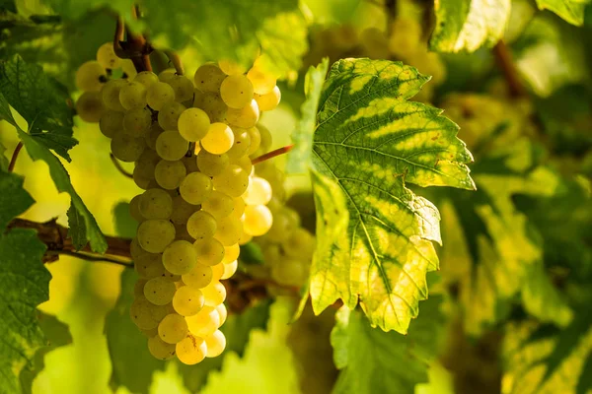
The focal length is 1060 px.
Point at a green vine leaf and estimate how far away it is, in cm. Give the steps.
Pixel: (378, 191)
Edge pixels: (374, 323), (384, 61)
Span in the image = sqrt((384 - 374)**2 + (323 - 61)**2) = 262 px
True span ~ 12.2 cm
Depth = focal length * true span / span in the image = 1060 * 12.2 / 262 = 49.4 cm
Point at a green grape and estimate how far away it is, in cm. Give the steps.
Pixel: (155, 234)
Edge pixels: (138, 241), (174, 228)
Span in the image = sqrt((174 - 138)**2 + (241 - 228)**2) = 38 px
True span ~ 1.7 cm
Depth = focal length * true span / span in the image = 1060 * 1.7 / 38 = 47.4 cm
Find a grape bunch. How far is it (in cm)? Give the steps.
Pixel: (188, 192)
Edge pixels: (185, 77), (188, 363)
Span in the image = sqrt((188 - 185)**2 + (363 - 77)**2) = 286 px
True span ~ 13.0 cm
Depth = focal length * true span / span in the image = 1060 * 13.0 / 286 = 48.2 cm
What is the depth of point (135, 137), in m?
0.481
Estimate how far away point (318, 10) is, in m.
0.480
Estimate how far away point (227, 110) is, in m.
0.477
